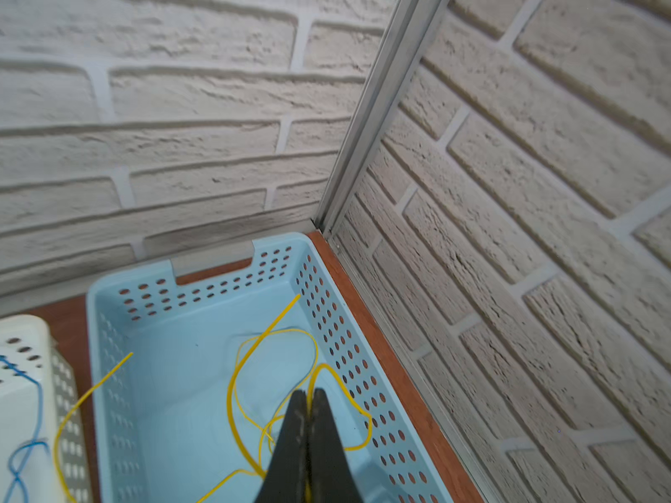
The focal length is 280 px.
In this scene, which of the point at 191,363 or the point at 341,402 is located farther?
the point at 341,402

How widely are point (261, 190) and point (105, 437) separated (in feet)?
0.894

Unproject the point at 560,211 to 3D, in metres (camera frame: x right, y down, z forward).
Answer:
(0.186, -0.032, 0.252)

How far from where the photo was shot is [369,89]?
331 millimetres

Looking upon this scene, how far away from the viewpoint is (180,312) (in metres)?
0.293

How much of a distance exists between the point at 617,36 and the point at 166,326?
431 millimetres

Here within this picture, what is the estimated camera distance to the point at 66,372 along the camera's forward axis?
0.218m

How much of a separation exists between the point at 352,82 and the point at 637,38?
0.217 meters

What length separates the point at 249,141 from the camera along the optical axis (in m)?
0.297

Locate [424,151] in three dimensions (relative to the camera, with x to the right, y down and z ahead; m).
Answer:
(0.101, -0.108, 0.336)

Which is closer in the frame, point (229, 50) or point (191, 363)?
point (229, 50)

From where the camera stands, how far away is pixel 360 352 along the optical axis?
0.922 ft

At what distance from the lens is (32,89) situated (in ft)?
0.558

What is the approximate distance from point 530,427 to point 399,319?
0.181 meters

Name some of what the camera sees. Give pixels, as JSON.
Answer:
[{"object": "yellow strand", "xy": [343, 387]}]

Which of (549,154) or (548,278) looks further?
(548,278)

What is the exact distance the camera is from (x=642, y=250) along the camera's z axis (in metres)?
0.221

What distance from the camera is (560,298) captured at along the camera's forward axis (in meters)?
0.268
